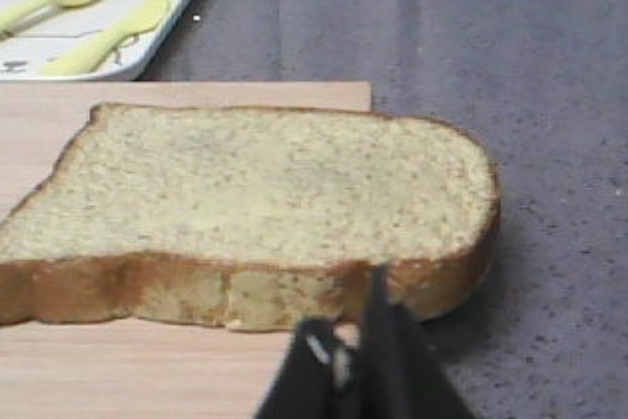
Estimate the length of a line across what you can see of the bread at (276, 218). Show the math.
Physical size: about 14.1 cm
Opposite edges: (9, 214), (498, 222)
Apparent size = sqrt((498 - 9)^2 + (222 - 214)^2) = 489 px
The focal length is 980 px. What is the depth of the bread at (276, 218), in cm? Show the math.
Distance = focal length * physical size / apparent size = 980 * 14.1 / 489 = 28.3 cm
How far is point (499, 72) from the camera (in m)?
0.489
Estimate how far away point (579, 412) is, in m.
0.254
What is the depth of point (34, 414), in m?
0.232
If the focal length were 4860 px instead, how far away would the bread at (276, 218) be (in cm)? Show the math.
Distance = focal length * physical size / apparent size = 4860 * 14.1 / 489 = 140.1 cm
